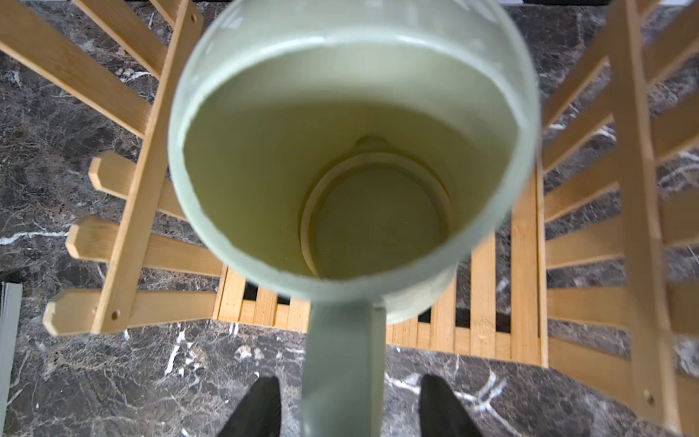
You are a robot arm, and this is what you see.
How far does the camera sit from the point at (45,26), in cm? Looks like 14.4 cm.
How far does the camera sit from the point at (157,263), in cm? Looks like 22.9 cm.
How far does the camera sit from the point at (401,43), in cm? Looks like 8.8 cm.
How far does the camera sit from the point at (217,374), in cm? Looks like 31.8 cm.
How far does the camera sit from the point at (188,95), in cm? Looks like 9.7 cm.
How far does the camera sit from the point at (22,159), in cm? Looks like 39.9 cm.
